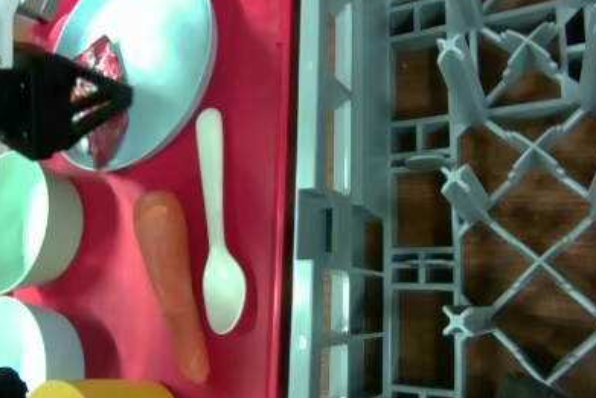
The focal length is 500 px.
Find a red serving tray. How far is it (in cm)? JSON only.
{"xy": [102, 295], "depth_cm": 39.0}
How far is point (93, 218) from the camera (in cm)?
41.0
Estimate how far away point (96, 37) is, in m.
0.436
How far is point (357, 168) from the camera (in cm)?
23.9
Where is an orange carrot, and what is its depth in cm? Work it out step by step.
Pixel: (160, 218)
Edge pixels: (155, 193), (185, 373)
Size in pixels = √((185 − 155)² + (373 − 193)²) = 182 px
True size ≈ 12.1 cm
Distance = focal length × true size ÷ size in pixels = 500 × 12.1 ÷ 182 = 33.2 cm
